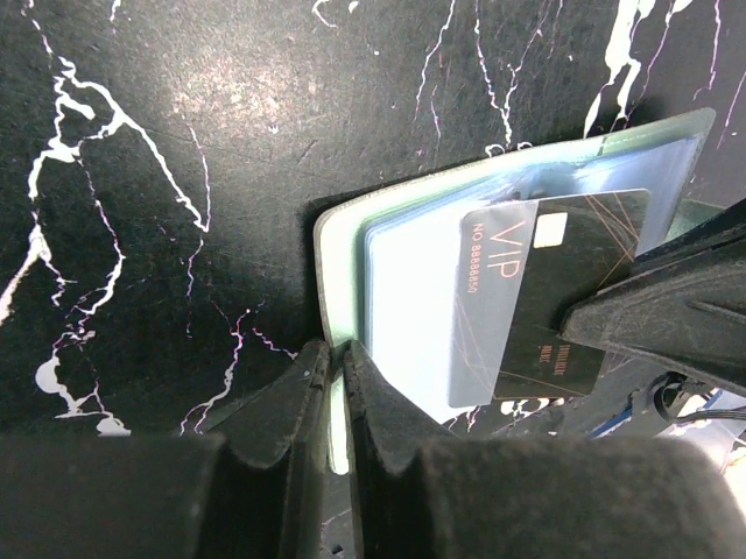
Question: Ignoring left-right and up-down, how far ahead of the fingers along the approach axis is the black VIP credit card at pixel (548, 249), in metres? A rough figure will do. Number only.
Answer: 0.02

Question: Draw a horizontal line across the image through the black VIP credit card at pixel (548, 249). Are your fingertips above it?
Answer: no

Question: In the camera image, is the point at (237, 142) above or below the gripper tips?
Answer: above

